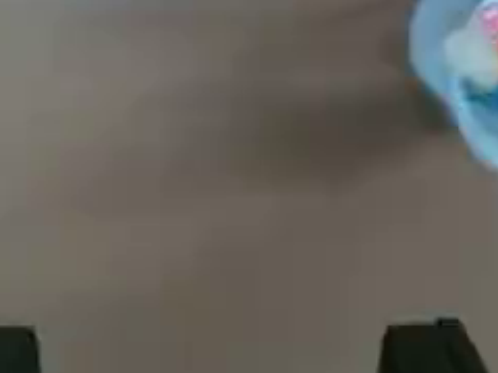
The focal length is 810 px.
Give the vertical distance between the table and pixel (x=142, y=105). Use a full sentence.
Measured up from the table, pixel (x=142, y=105) is at 0.0 cm.
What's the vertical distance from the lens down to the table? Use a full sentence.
The camera is 40.0 cm above the table.
